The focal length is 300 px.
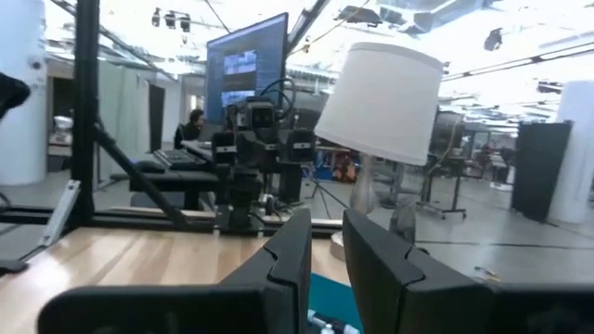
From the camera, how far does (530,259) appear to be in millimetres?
3309

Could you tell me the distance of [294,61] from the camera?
16.752 ft

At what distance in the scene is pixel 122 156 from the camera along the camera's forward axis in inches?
27.78

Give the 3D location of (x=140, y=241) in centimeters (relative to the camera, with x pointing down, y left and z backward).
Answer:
(15.7, 34.1, -65.2)

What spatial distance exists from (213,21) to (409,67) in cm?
511.1

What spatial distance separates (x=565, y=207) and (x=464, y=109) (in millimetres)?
2124

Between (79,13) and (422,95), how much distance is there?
75.6 centimetres

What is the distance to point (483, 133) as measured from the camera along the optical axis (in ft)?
16.721

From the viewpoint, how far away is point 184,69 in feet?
16.814

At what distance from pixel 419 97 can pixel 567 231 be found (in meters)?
5.519

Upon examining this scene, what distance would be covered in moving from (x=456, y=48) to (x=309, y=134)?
208.91 inches

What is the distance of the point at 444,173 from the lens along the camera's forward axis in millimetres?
5123

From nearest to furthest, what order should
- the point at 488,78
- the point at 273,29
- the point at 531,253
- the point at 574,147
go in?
the point at 273,29
the point at 531,253
the point at 574,147
the point at 488,78

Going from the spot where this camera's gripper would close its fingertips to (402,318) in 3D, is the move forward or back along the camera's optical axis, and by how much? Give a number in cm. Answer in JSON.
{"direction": "back", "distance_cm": 4.9}

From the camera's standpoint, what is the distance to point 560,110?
15.113 feet

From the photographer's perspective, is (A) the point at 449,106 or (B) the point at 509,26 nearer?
(B) the point at 509,26

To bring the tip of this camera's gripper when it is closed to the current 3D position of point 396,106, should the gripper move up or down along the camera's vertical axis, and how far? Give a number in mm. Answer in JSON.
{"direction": "up", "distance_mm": 144}

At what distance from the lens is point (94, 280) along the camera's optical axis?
0.483 m

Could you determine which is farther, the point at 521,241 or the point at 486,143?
the point at 486,143

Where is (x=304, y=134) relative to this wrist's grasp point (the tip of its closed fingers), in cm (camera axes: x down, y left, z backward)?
(-8.5, -0.3, -45.9)

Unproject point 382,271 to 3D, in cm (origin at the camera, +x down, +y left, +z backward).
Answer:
(2.3, -1.9, -6.9)

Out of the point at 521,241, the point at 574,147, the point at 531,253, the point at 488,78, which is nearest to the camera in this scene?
the point at 531,253

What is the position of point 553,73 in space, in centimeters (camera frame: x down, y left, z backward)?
(-154.6, -414.1, -483.0)

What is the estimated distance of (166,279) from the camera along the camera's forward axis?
513 millimetres

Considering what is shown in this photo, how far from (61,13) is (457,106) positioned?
6147 mm

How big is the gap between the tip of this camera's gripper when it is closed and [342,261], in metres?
0.606
